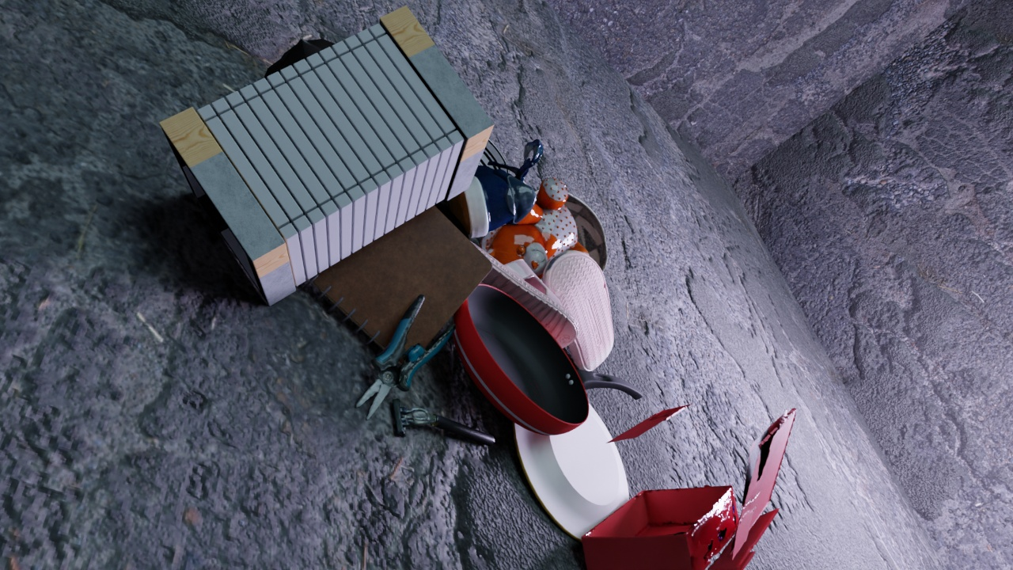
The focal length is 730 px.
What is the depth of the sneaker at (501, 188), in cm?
101.9
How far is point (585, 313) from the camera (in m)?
1.061
